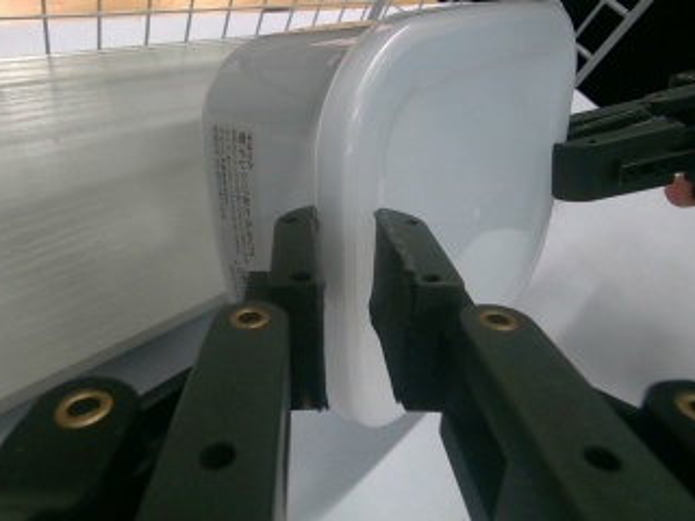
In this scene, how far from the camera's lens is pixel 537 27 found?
157 millimetres

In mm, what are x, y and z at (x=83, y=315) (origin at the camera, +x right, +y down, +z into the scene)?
(-88, 19, 151)

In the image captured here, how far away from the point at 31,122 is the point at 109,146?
33mm

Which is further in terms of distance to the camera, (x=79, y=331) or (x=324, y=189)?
(x=79, y=331)

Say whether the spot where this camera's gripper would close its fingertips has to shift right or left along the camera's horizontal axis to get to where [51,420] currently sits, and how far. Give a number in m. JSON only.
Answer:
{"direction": "left", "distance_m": 0.039}

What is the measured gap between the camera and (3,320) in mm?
140

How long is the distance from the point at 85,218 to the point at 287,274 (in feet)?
0.42

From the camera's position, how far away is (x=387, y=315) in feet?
0.31

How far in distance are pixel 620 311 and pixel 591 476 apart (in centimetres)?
28.9

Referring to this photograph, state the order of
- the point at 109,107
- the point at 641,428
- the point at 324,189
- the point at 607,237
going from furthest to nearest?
the point at 607,237
the point at 109,107
the point at 324,189
the point at 641,428

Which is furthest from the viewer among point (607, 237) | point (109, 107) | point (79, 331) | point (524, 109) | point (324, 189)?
point (607, 237)

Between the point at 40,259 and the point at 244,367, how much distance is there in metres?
0.13

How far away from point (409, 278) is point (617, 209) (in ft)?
1.18

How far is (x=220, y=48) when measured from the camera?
274mm

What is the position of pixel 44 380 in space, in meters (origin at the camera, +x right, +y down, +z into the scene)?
(-0.092, 0.037, 0.136)

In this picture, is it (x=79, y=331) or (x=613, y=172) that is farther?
(x=613, y=172)

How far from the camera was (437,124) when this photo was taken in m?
0.15

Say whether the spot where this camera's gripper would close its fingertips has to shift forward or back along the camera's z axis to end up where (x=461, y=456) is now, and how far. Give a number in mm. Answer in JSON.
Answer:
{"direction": "back", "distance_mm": 34}

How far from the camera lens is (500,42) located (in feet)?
0.48

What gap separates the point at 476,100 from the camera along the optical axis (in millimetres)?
156

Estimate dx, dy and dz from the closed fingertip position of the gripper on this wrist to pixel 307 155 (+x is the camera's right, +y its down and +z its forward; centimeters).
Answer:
(-1.2, -2.8, 0.5)

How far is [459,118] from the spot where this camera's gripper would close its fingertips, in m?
0.07

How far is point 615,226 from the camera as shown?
0.36 meters

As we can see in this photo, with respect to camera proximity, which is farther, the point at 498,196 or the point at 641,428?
the point at 498,196

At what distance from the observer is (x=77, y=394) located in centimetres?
6.0

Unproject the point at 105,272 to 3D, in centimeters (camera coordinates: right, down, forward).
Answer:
(-8.7, 0.4, 16.4)

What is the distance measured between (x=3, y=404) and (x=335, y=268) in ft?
0.35
